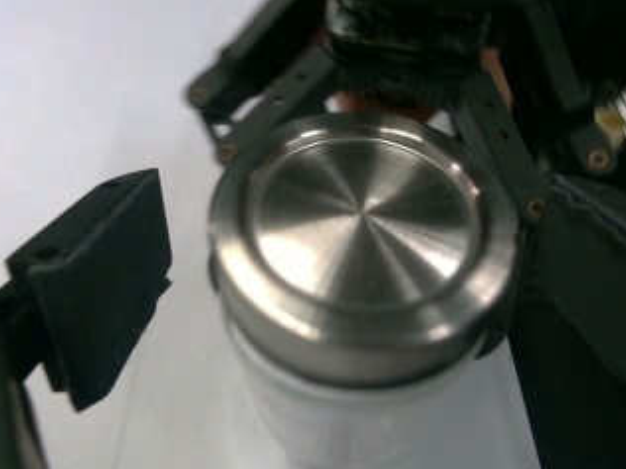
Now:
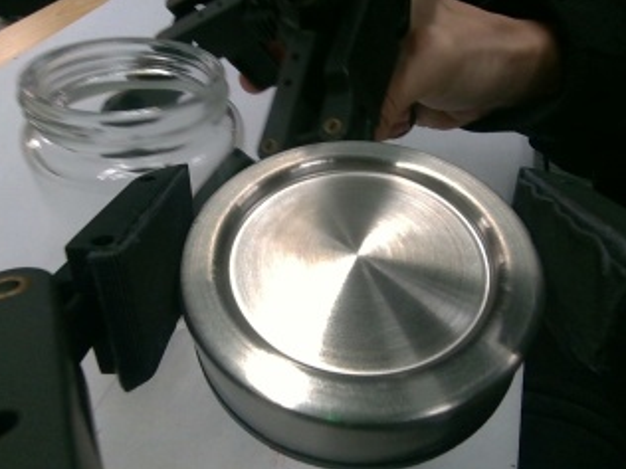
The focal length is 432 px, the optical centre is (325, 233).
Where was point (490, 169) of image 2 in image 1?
hidden
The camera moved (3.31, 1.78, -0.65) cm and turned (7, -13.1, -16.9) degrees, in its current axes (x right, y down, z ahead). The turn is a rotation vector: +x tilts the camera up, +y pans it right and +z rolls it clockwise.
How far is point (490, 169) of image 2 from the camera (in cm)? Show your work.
Same point in image 1: hidden, so can't triangulate
Depth by eye ≈ 34.2 cm
